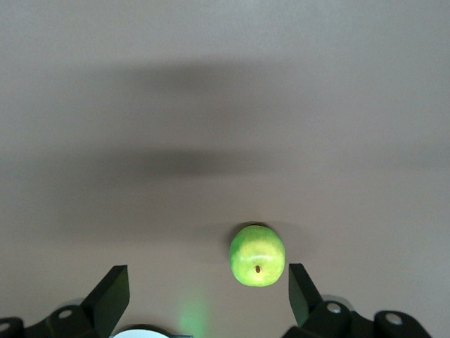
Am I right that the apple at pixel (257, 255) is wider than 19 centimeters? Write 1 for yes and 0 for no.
0
